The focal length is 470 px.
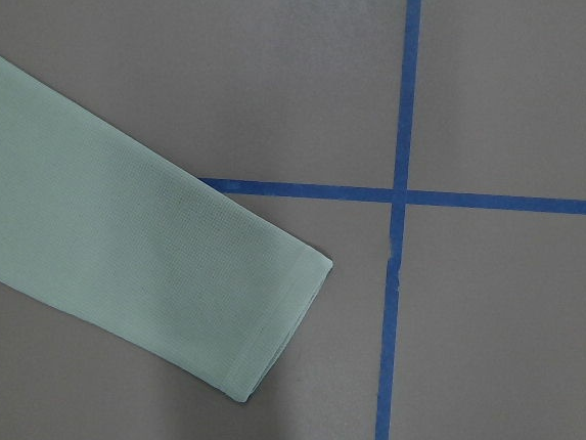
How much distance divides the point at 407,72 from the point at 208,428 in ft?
0.981

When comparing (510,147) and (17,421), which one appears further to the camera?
(17,421)

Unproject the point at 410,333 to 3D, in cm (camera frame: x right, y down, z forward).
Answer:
(8.5, 8.2, 34.2)

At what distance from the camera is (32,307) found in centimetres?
35.7

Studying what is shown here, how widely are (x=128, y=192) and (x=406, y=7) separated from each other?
241 mm

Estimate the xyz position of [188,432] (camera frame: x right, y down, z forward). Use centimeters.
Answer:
(-7.8, 15.9, 35.3)

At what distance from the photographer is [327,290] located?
34.5 cm

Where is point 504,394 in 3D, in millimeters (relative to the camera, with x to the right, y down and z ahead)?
(153, 126, 339)

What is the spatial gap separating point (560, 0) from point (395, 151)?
156 mm

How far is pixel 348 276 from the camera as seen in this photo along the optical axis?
0.343 meters

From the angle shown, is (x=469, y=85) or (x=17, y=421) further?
(x=17, y=421)

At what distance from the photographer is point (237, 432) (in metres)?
0.351

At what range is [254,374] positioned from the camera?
344 millimetres

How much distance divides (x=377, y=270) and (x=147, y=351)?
0.181 meters

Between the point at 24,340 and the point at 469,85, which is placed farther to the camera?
the point at 24,340

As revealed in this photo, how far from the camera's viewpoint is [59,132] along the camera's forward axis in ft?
1.156

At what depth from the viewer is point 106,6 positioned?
1.144ft

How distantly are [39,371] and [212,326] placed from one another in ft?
0.452

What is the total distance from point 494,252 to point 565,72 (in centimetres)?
13.6

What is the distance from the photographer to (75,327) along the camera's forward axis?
0.355 m

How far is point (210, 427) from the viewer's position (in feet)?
1.155
